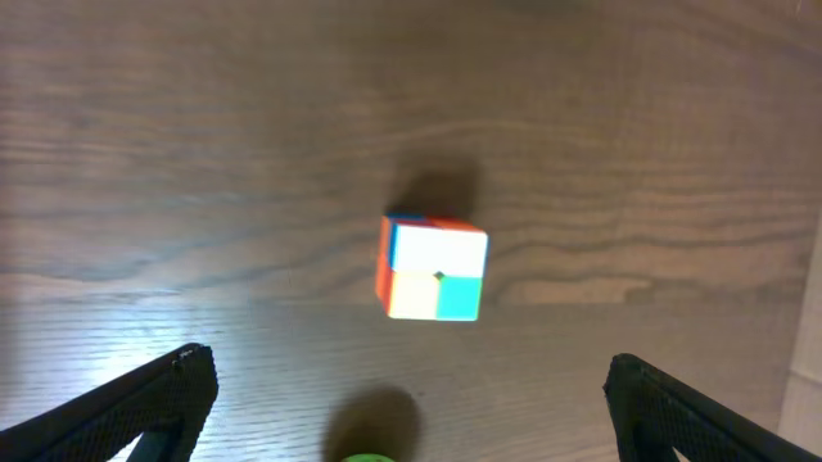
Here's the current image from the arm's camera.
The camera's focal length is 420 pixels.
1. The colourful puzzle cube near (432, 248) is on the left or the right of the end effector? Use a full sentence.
In the photo, the colourful puzzle cube near (432, 248) is found to the right of the gripper.
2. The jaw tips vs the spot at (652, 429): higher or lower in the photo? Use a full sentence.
The jaw tips are higher in the photo.
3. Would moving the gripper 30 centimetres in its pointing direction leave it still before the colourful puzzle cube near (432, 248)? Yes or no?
No
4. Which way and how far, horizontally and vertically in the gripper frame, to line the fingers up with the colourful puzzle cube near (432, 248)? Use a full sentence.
The alignment correction needed for the colourful puzzle cube near (432, 248) in the end effector's frame is 1.2 centimetres right and 2.8 centimetres down.
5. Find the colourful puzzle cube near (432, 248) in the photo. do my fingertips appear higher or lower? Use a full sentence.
The fingertips are lower in the photo.
